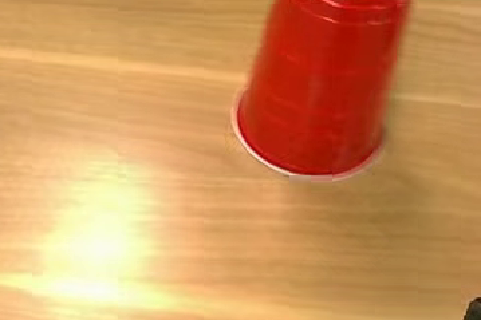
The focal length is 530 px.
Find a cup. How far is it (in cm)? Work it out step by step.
Pixel: (308, 113)
Endpoints: (263, 40), (393, 66)
Apparent span = √((393 − 263)² + (66 − 40)²) = 133 px
True span ≈ 6.8 cm
Distance from the camera = focal length × true span ÷ apparent span = 530 × 6.8 ÷ 133 = 27.1 cm
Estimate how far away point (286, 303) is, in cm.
25.9
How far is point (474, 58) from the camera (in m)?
0.385
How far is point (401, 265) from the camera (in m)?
0.275
